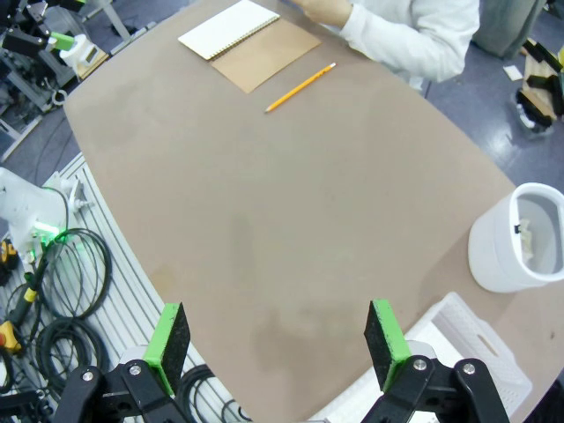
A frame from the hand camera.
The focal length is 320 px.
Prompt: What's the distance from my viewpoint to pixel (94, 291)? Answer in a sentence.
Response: Pixel (94, 291) sits about 650 mm away.

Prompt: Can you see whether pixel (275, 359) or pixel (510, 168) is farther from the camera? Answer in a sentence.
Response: Pixel (510, 168) is the farther one.

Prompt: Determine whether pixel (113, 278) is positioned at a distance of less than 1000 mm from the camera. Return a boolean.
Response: true

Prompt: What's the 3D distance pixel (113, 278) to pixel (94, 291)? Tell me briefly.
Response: Straight line: 60 mm.

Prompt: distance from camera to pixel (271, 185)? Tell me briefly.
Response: Looks like 523 mm.

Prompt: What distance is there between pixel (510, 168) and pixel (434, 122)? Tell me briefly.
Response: About 1300 mm.

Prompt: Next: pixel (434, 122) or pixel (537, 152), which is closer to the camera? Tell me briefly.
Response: Should be pixel (434, 122).

